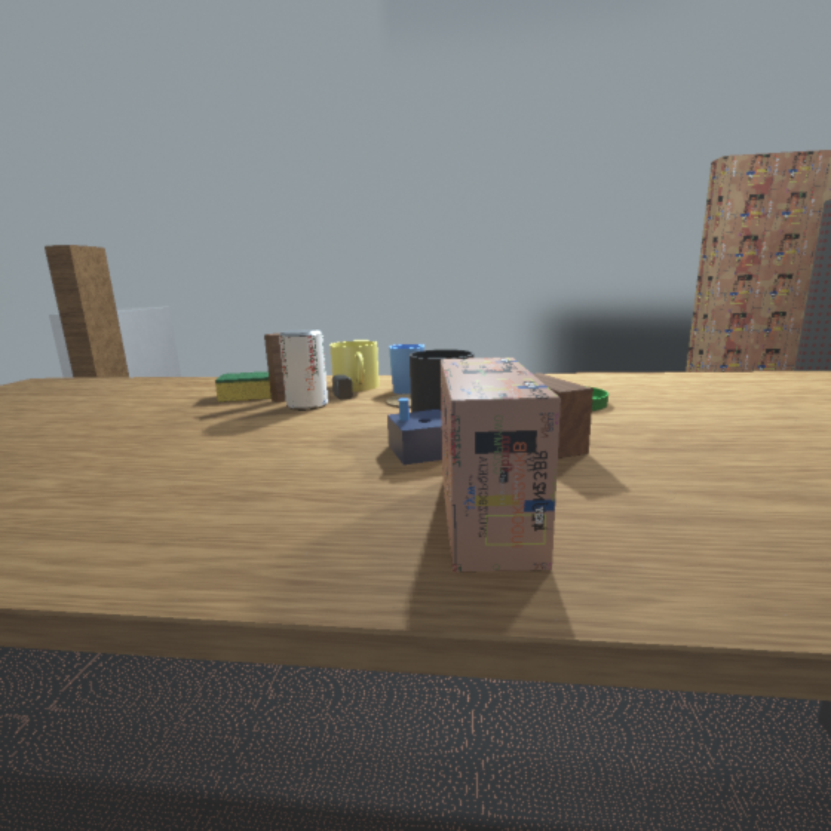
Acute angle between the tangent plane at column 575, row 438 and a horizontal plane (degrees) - 90°
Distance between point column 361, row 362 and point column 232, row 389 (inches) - 8.9 in
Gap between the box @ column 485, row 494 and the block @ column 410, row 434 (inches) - 2.1 in
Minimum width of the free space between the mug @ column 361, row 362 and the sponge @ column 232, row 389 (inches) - 4.0 in
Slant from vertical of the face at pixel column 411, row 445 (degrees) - 0°
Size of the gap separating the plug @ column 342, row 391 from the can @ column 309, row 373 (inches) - 0.9 in
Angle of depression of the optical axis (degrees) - 16°
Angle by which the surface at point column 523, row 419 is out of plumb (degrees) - 0°
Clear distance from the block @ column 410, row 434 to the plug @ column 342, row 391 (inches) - 10.2 in
